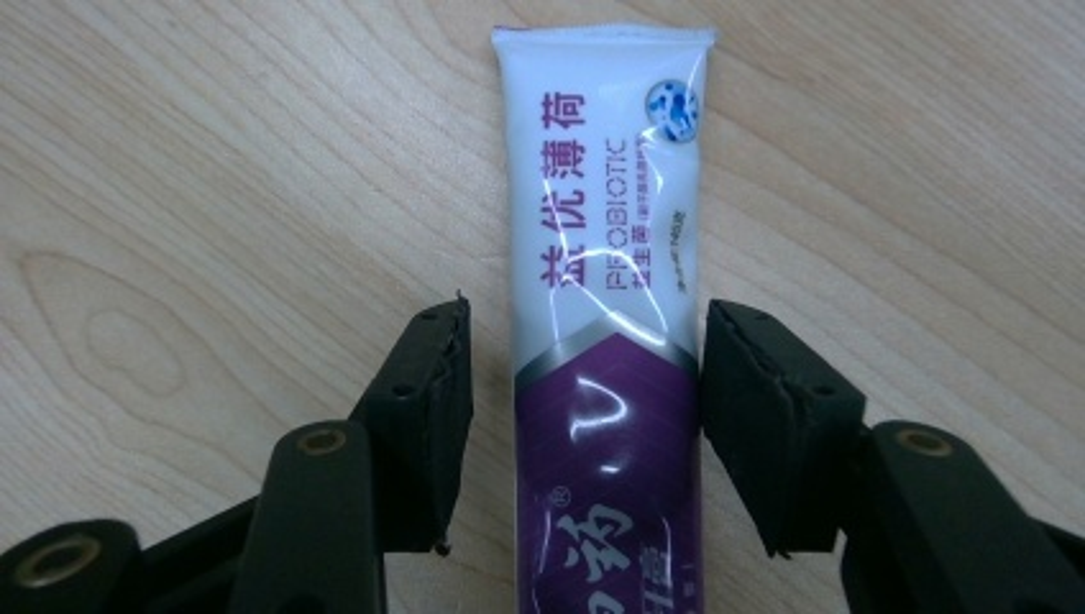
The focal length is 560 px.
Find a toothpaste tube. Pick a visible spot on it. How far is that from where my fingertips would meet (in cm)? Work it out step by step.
Where the fingertips would meet: at (585, 349), depth ~ 11.2 cm
Toothpaste tube: at (605, 83), depth ~ 10.7 cm
Ahead = object depth - fingertip depth = 10.7 - 11.2 = -0.5 cm
Right of the fingertips ~ 0.4 cm
Down from the fingertips ~ -5.2 cm
Straight-line distance = sqrt(ahead**2 + right**2 + down**2) = sqrt((-0.5)**2 + 0.4**2 + (-5.2)**2) = 5.2 cm
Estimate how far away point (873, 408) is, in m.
0.117
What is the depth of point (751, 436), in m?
0.078
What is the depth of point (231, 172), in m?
0.121
